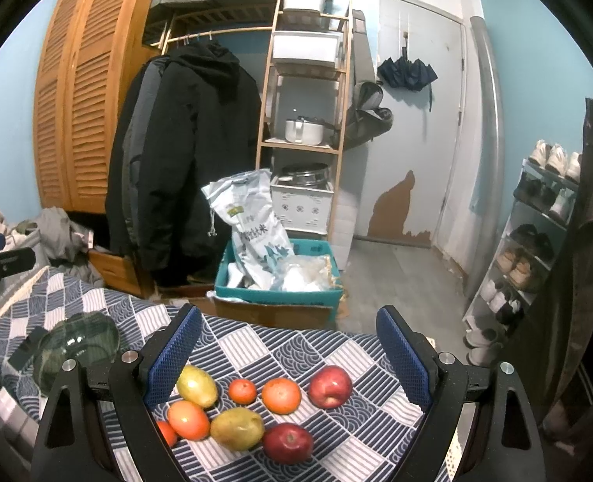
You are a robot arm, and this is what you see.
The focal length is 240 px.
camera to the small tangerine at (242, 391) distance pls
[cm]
31.2cm.
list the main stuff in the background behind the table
jackets, shelving rack, teal bin, door, umbrella, shoe rack
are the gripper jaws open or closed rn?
open
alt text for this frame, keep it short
Robot grippers over fruit on a patterned cloth
